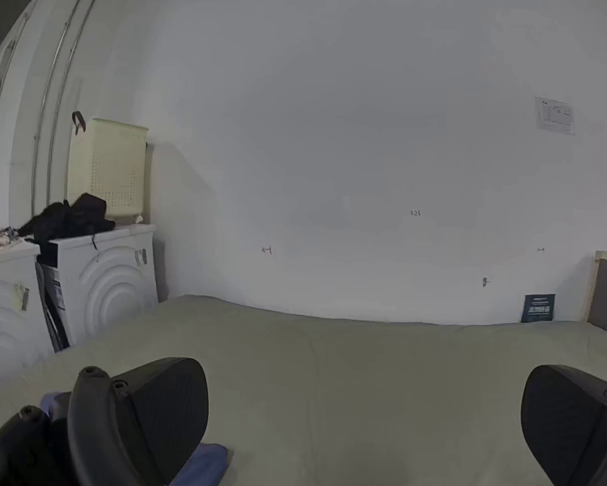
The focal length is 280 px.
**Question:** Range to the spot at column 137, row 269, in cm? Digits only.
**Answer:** 120.8

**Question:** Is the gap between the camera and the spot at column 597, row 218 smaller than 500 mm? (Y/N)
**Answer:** N

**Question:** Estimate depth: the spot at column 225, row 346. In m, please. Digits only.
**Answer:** 0.894

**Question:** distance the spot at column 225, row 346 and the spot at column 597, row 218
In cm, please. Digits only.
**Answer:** 169.4

